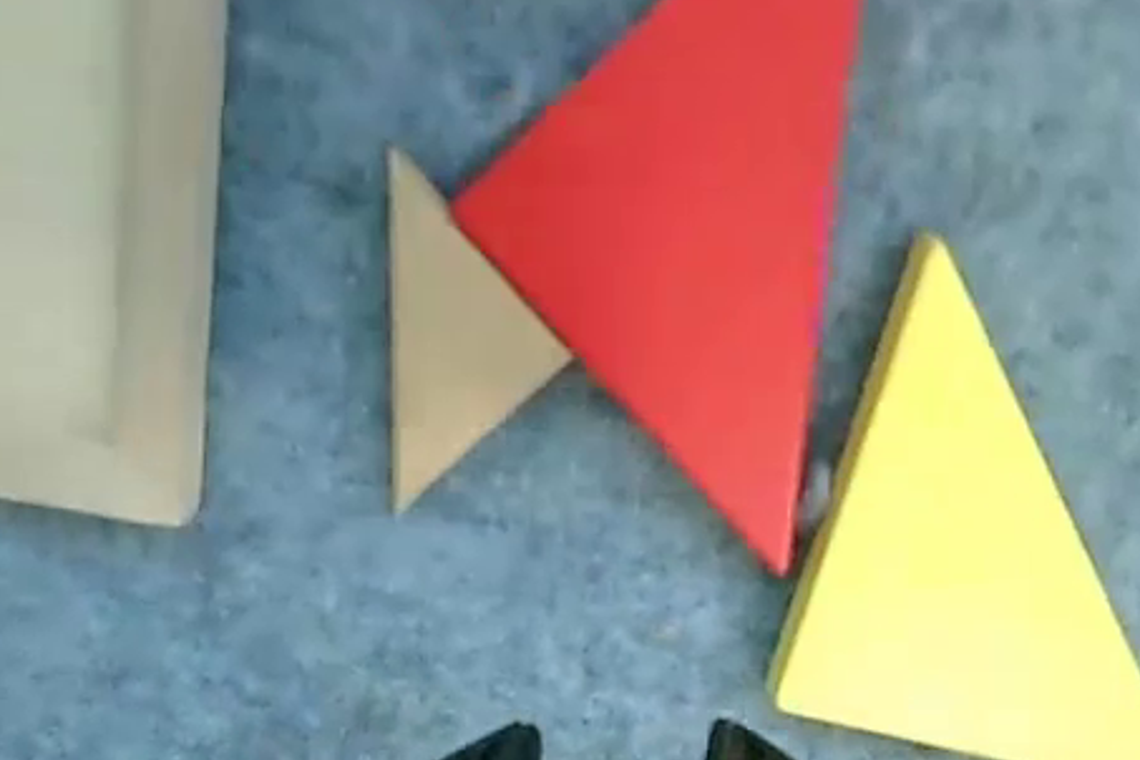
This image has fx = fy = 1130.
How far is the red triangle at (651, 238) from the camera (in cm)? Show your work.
True size ≈ 4.9 cm
Endpoints: (455, 215), (827, 259)
Size in the image = √((827 − 455)² + (259 − 215)²) = 375 px
Depth = focal length × true size ÷ size in the image = 1130 × 4.9 ÷ 375 = 14.8 cm
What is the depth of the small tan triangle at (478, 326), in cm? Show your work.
True size ≈ 2.0 cm
Endpoints: (391, 328), (544, 326)
Size in the image = √((544 − 391)² + (328 − 326)²) = 153 px
Depth = focal length × true size ÷ size in the image = 1130 × 2.0 ÷ 153 = 14.8 cm
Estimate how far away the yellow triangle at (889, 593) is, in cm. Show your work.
True size ≈ 4.6 cm
Endpoints: (775, 646), (1067, 511)
Size in the image = √((1067 − 775)² + (646 − 511)²) = 322 px
Depth = focal length × true size ÷ size in the image = 1130 × 4.6 ÷ 322 = 16.1 cm
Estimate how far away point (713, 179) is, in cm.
14.5
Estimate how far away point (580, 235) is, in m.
0.147
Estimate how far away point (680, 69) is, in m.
0.141
